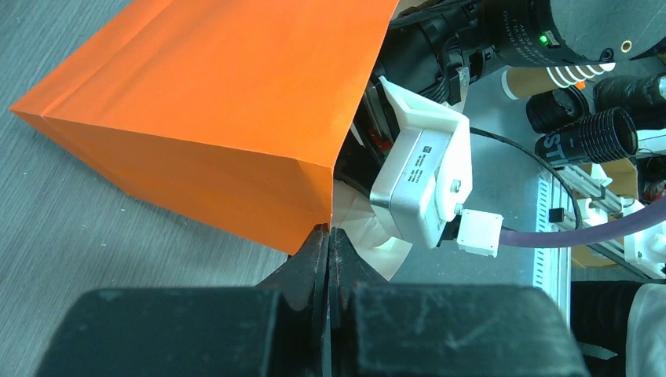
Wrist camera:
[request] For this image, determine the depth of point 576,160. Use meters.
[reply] Looks like 0.624 m.
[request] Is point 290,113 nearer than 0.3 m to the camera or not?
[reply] Yes.
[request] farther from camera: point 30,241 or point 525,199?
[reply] Probably point 525,199.
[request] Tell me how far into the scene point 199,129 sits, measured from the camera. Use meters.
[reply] Its depth is about 0.148 m.
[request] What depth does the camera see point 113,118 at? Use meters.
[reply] It's 0.182 m away.
